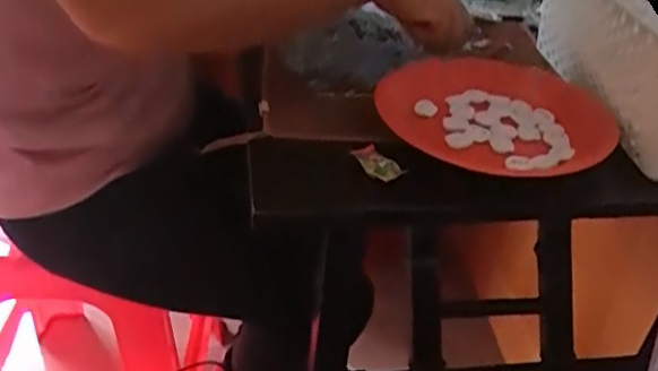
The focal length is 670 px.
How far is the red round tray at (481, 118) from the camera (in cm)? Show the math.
Endpoints: (373, 95), (619, 138)
Real size ≈ 22.0 cm
Size in the image = √((619 − 373)² + (138 − 95)²) = 250 px
Depth = focal length × real size ÷ size in the image = 670 × 22.0 ÷ 250 = 59.0 cm
